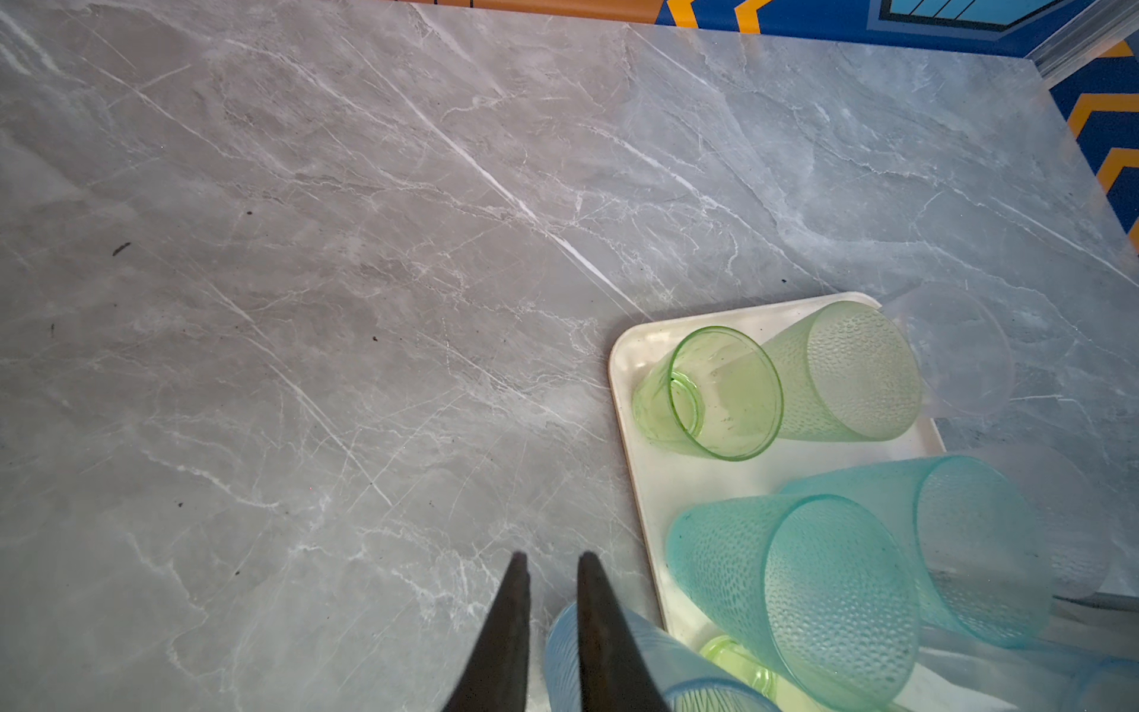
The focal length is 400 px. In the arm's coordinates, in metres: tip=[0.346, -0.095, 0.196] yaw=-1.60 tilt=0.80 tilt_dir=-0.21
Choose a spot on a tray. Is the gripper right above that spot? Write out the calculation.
Tray: at (678, 483)
Going straight down, the gripper lands at: (501, 523)
Error right in the image ~ 0.127 m
Error up in the image ~ 0.023 m
Image right, in the arm's axes = (cos(yaw), sin(yaw)) = (cos(-1.60), sin(-1.60)) = (-0.029, -1.000)
Image up, in the arm's axes = (-sin(yaw), cos(yaw)) = (1.000, -0.029)
Move = error right * image right + error up * image up = 0.127 * (-0.029, -1.000) + 0.023 * (1.000, -0.029) = (0.019, -0.128) m
Goal = tip + move = (0.346, -0.095) + (0.019, -0.128) = (0.365, -0.223) m
Length of the move = sqrt(0.019**2 + (-0.128)**2) = 0.129 m
Lined up (within 0.02 m)? 0.129 >= 0.02, so no
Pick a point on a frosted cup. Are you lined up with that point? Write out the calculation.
Frosted cup: at (792, 569)
Going straight down, the gripper lands at: (501, 523)
Error right in the image ~ 0.117 m
Error up in the image ~ -0.013 m
Image right, in the arm's axes = (cos(yaw), sin(yaw)) = (cos(-1.60), sin(-1.60)) = (-0.029, -1.000)
Image up, in the arm's axes = (-sin(yaw), cos(yaw)) = (1.000, -0.029)
Move = error right * image right + error up * image up = 0.117 * (-0.029, -1.000) + (-0.013) * (1.000, -0.029) = (-0.016, -0.117) m
Goal = tip + move = (0.346, -0.095) + (-0.016, -0.117) = (0.330, -0.212) m
Length of the move = sqrt((-0.016)**2 + (-0.117)**2) = 0.118 m
Lined up (within 0.02 m)? 0.118 >= 0.02, so no
